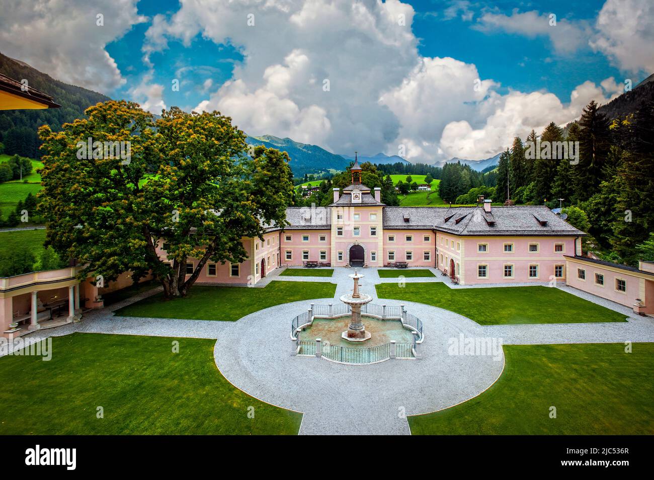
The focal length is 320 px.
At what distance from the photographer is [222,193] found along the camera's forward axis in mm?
26984

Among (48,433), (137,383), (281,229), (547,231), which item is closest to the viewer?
(48,433)

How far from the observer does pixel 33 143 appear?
207ft

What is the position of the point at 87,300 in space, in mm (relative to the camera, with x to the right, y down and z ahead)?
(-19626, 4973, 25906)

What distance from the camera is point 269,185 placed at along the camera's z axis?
98.0 ft

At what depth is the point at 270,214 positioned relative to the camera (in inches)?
1199

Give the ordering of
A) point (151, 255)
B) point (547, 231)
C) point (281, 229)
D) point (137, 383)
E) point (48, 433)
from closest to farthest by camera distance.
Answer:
1. point (48, 433)
2. point (137, 383)
3. point (151, 255)
4. point (547, 231)
5. point (281, 229)

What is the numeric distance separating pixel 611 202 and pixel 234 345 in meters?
50.5

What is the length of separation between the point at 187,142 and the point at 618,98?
103704 mm

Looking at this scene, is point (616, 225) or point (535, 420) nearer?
point (535, 420)

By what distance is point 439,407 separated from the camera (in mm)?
12594

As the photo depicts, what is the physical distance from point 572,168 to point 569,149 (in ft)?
17.7

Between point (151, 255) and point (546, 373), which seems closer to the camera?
point (546, 373)

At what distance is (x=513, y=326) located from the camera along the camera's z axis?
70.2 ft

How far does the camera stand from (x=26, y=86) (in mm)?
4496

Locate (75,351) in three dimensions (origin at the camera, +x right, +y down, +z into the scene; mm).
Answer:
(-14324, 6352, 18000)

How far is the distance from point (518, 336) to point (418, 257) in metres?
24.4

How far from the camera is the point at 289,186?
31266 mm

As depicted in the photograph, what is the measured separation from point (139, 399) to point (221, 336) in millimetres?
7066

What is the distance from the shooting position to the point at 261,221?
38125 mm

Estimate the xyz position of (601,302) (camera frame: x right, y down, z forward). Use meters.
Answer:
(22.57, 5.15, 25.97)

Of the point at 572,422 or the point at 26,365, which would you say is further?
the point at 26,365

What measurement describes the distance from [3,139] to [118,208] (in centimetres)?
6494
